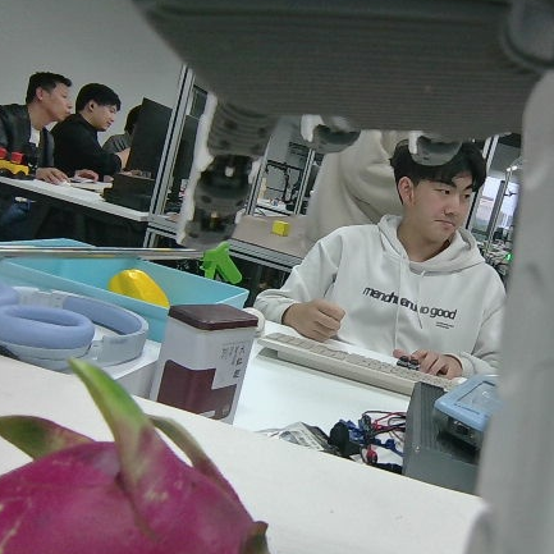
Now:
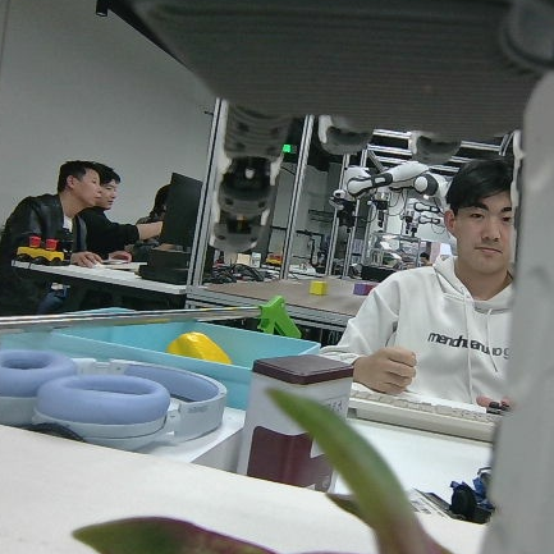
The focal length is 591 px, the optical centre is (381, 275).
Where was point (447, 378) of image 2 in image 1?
[376, 329]
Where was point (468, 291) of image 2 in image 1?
[406, 252]
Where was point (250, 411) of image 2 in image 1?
[164, 346]
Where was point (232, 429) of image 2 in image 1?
[149, 359]
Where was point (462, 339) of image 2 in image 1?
[393, 296]
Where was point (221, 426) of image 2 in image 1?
[141, 356]
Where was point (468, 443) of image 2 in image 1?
[373, 390]
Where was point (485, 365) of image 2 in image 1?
[411, 321]
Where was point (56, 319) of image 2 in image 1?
[8, 249]
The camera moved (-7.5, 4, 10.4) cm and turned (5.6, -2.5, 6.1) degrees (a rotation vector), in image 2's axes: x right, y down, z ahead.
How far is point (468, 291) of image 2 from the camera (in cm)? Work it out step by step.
Same point in image 1: (406, 252)
Lens distortion: small
With the camera's turn undone = (406, 252) rotated by (-5.6, 2.5, -6.1) degrees = (432, 306)
Parallax in x = 432 − 468 = -36 px
Pixels from centre = 432 − 381 = 51 px
Depth = (focal length × move right − pixels from centre × move ahead) ÷ parallax = (591 × (-7.5) − 51 × 10.4) ÷ (-36) = (-4432.5 − 530.4) ÷ (-36) = -4962.9 ÷ (-36) = 137.9 cm
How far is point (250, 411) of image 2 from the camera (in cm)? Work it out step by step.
Same point in image 1: (164, 346)
Lens distortion: small
With the camera's turn undone = (164, 346) rotated by (-5.6, 2.5, -6.1) degrees = (201, 425)
Parallax in x = 201 − 250 = -49 px
Pixels from centre = 201 − 381 = -180 px
Depth = (focal length × move right − pixels from centre × move ahead) ÷ parallax = (591 × (-7.5) − (-180) × 10.4) ÷ (-49) = (-4432.5 − (-1872)) ÷ (-49) = -2560.5 ÷ (-49) = 52.3 cm
